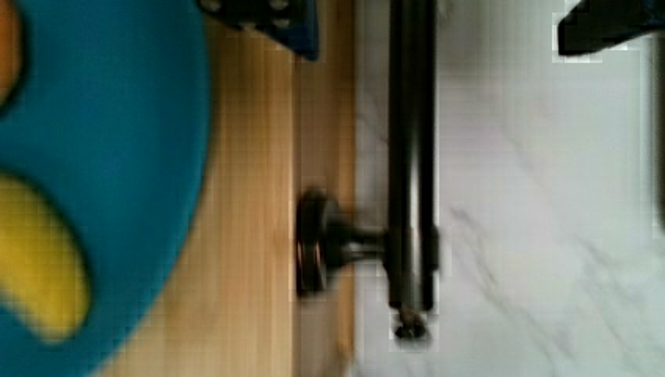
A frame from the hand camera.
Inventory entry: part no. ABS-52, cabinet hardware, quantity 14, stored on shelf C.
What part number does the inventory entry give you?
The part number is ABS-52.
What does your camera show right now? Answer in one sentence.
A dark metal bar is mounted on the edge of a light wooden surface, with a blue round dish on one side and a pale marbled surface on the other.
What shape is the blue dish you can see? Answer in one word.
Round
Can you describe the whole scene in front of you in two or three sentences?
On the left, a blue dish holding a yellow item and part of an orange one rests on a light wooden surface. A dark, shiny bar is attached to the edge of the wood by a round-based post, and a white surface with grey veins lies to the right. Dark gripper parts poke in at the top of the view.
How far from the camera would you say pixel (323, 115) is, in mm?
247 mm
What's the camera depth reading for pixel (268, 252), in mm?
182 mm
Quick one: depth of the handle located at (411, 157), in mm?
210 mm
